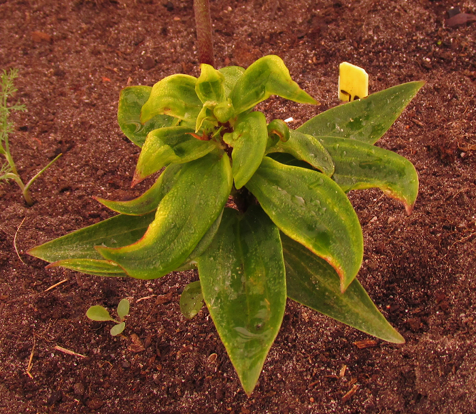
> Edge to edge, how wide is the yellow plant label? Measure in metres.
0.016
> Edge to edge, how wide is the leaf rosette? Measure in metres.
0.185
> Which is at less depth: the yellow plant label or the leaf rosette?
leaf rosette
